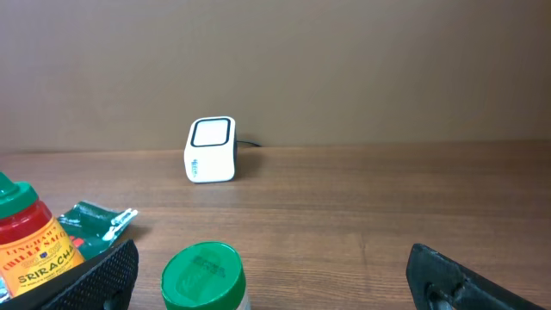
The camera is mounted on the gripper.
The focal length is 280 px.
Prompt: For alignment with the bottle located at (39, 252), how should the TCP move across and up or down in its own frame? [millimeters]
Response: left by 192 millimeters, then down by 97 millimeters

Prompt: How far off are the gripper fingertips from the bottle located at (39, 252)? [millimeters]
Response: approximately 237 millimeters

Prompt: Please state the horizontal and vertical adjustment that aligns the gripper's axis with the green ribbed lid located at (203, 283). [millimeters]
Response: left by 53 millimeters, then down by 106 millimeters

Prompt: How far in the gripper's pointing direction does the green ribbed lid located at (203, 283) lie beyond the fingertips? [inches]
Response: approximately 3.1 inches

